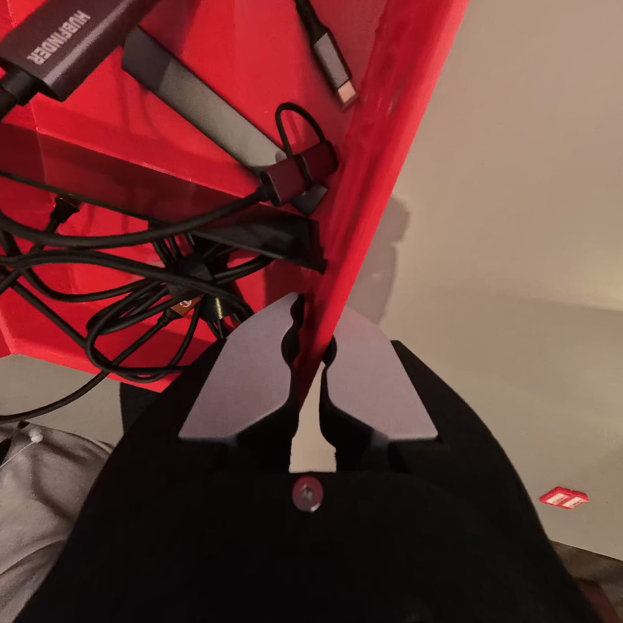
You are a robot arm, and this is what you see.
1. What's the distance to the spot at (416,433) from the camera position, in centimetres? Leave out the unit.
6.5
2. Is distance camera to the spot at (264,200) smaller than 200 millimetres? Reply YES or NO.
YES.
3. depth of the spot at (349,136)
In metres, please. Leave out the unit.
0.134
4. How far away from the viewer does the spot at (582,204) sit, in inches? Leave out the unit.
6.1
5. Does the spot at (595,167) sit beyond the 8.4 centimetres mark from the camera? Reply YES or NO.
YES.
